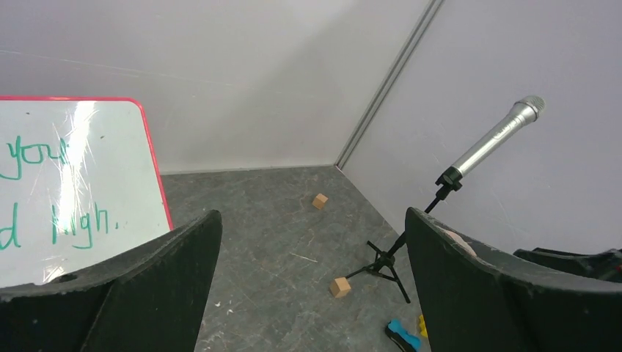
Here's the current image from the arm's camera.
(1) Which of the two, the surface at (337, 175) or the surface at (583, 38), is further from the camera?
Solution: the surface at (337, 175)
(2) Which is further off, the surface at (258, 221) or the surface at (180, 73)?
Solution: the surface at (258, 221)
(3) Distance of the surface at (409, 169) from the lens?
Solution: approx. 0.983 metres
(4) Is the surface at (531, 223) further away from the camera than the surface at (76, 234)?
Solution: yes
